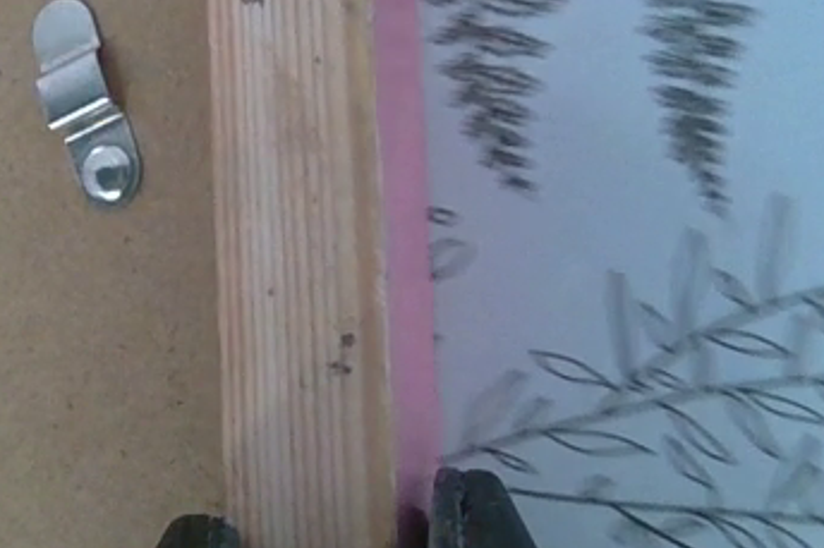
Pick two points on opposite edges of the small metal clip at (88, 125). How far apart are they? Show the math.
Physical size: about 2.4 cm
Endpoints: (47, 4), (116, 205)
Size in pixels = sqrt((116 - 47)^2 + (205 - 4)^2) = 213 px
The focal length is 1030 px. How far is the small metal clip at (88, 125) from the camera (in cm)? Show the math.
Distance from the camera = focal length * physical size / size in pixels = 1030 * 2.4 / 213 = 11.6 cm
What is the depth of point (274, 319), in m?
0.091
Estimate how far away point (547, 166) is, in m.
0.102
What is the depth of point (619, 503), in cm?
9.8
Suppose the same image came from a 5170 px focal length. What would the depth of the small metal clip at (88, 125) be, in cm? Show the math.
Distance from the camera = focal length * physical size / size in pixels = 5170 * 2.4 / 213 = 58.3 cm
